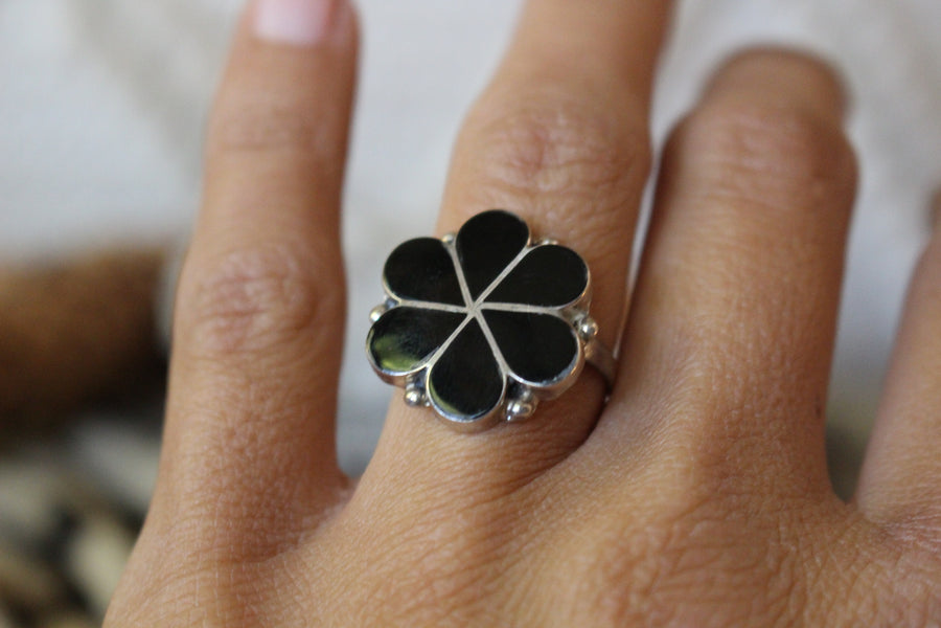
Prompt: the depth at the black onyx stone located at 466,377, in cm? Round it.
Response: It's roughly 12 centimeters from the lens.

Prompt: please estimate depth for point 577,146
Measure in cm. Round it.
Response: It's about 14 centimeters away.

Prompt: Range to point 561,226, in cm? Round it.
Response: Maybe 13 centimeters.

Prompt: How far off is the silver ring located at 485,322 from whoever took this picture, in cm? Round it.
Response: Maybe 13 centimeters.

